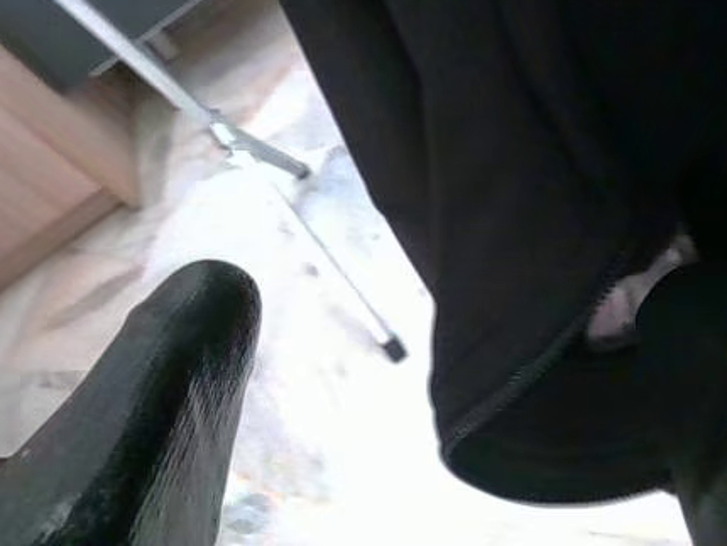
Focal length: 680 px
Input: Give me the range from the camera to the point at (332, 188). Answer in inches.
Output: 44.5 inches
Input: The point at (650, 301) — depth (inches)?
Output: 3.5 inches
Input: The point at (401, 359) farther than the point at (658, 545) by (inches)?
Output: 9.2 inches
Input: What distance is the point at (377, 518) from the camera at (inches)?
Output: 32.2 inches
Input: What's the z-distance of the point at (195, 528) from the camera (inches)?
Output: 3.0 inches
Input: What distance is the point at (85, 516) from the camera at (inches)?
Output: 2.4 inches
